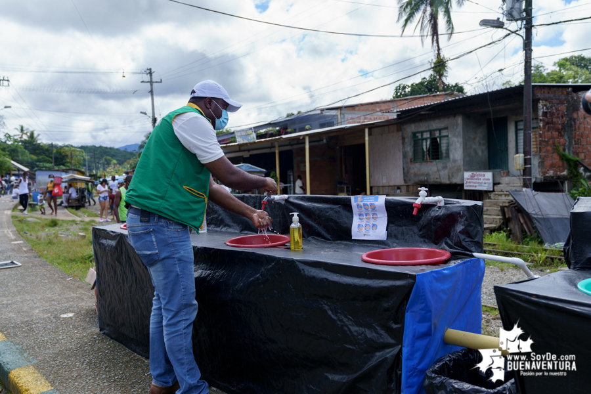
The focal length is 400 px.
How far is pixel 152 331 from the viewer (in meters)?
2.52

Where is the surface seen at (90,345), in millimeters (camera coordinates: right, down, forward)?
(-1808, 1311, 3566)

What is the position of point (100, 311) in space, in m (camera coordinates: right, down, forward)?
(-1.88, 1.10, 3.89)

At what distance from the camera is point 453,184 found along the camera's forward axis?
14.4 meters

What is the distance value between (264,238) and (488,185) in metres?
11.1

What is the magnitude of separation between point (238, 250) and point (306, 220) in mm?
713

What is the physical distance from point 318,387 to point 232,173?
1.26 metres

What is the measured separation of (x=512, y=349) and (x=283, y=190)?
1951 centimetres

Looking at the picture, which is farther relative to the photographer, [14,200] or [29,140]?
[29,140]

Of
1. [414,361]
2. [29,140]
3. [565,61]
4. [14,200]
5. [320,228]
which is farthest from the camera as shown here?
[29,140]

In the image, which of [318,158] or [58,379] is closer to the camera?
[58,379]

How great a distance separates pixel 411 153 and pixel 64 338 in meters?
13.7

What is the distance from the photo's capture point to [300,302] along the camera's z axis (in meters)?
2.23

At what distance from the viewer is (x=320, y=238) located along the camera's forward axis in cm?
308

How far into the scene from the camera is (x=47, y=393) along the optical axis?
2.68 meters

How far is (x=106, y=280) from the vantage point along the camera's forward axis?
375cm

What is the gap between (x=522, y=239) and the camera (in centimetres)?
925

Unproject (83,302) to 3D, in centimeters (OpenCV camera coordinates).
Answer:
(-252, 125, 481)

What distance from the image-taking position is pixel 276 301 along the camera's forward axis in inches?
92.4

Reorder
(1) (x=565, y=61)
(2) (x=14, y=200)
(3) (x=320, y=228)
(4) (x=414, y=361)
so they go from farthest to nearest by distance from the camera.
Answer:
(1) (x=565, y=61) > (2) (x=14, y=200) > (3) (x=320, y=228) > (4) (x=414, y=361)

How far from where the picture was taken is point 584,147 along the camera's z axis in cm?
1268

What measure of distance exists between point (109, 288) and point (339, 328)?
253 centimetres

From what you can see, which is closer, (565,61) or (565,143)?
(565,143)
